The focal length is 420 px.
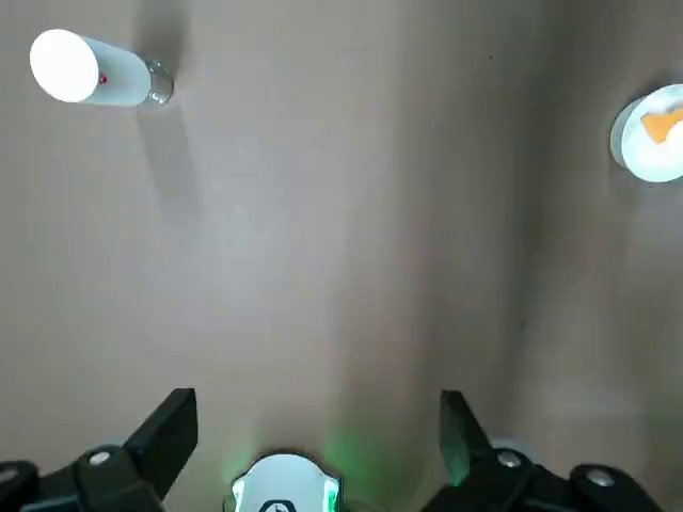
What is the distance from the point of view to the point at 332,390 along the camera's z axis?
68.6 cm

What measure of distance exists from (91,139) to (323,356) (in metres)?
0.46

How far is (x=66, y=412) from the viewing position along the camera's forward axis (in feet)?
2.25

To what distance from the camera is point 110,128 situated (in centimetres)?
54.5

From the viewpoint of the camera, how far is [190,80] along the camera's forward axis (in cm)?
53.0

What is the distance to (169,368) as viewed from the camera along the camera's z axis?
0.66 metres

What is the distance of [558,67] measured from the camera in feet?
1.76

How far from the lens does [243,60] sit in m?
0.52

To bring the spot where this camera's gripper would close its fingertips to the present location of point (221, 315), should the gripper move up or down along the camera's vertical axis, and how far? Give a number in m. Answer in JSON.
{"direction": "down", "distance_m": 0.031}

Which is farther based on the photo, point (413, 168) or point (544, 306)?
point (544, 306)

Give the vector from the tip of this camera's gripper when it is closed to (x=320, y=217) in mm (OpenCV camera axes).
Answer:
(-24, -115, 436)

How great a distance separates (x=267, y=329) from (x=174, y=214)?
21.8cm

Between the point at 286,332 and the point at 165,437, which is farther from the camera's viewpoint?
the point at 286,332

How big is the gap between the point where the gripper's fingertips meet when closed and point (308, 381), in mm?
544

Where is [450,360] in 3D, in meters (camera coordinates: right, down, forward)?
(0.175, 0.160, 0.672)

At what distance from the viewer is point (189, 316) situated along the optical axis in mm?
636

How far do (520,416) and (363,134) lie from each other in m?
0.54

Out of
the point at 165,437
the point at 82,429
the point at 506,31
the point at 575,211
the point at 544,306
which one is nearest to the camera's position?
the point at 165,437

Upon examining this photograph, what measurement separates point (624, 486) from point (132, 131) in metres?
0.61

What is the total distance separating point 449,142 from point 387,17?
175 millimetres

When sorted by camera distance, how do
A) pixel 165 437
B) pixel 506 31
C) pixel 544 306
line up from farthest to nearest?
1. pixel 544 306
2. pixel 506 31
3. pixel 165 437

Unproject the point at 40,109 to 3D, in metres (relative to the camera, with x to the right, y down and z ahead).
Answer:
(-0.396, -0.199, 0.536)

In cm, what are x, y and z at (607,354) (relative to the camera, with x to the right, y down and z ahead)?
(43.5, 15.3, 67.6)

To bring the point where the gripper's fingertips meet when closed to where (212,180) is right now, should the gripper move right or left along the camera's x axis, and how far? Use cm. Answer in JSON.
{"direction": "left", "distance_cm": 17.2}

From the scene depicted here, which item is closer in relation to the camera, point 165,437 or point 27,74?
point 165,437

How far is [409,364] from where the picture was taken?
673mm

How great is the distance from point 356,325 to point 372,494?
350mm
